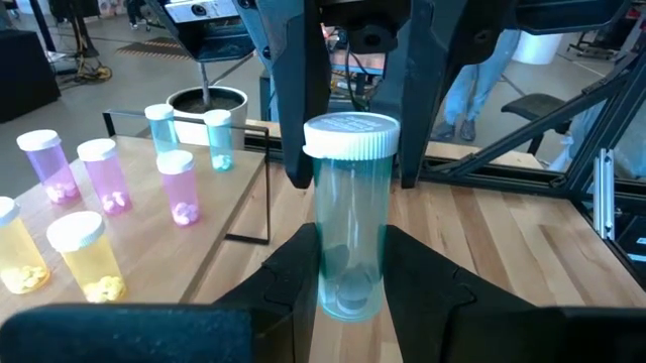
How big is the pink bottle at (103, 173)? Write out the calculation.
Physical size ≈ 6.7 cm
Edges: (94, 140), (114, 214)
Size in the image = √((114 - 94)² + (214 - 140)²) = 77 px
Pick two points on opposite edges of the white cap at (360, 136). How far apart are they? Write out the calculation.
Physical size ≈ 2.5 cm
Edges: (305, 136), (398, 136)
Size in the image = 398 - 305 = 93 px
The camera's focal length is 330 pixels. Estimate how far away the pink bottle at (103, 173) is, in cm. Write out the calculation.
Depth = focal length · physical size / size in the image = 330 · 6.7 / 77 = 28.7 cm
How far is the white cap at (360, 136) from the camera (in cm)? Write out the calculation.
Depth = focal length · physical size / size in the image = 330 · 2.5 / 93 = 8.9 cm
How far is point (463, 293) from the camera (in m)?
0.06
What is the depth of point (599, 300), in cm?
42.3
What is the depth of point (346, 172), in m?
0.09
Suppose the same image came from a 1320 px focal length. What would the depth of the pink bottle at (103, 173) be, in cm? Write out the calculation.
Depth = focal length · physical size / size in the image = 1320 · 6.7 / 77 = 114.9 cm
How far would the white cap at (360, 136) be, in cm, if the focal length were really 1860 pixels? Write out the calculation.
Depth = focal length · physical size / size in the image = 1860 · 2.5 / 93 = 50.0 cm
